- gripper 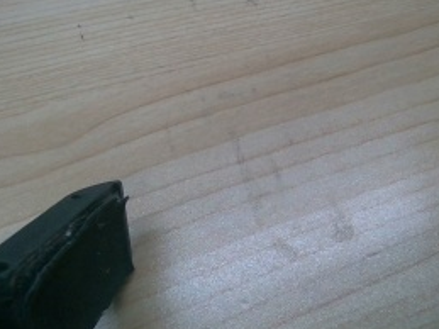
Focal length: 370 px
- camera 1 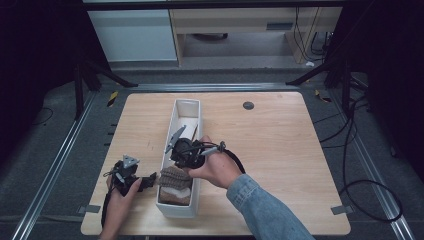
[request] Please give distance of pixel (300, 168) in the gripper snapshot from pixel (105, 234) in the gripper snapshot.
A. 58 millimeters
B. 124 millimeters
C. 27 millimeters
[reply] A.
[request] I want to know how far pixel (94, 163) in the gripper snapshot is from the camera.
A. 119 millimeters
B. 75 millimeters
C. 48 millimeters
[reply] A.
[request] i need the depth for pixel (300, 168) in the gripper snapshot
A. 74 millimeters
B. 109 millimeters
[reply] B.
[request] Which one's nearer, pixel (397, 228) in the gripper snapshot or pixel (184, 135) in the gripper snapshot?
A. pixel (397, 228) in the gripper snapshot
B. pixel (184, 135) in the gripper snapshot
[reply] A.
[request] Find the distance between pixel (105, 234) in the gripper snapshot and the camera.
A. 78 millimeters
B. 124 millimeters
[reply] A.
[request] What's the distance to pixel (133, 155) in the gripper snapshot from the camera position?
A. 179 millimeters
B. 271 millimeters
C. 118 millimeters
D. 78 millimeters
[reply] C.
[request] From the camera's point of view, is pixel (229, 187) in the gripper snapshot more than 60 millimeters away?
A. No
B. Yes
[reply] B.
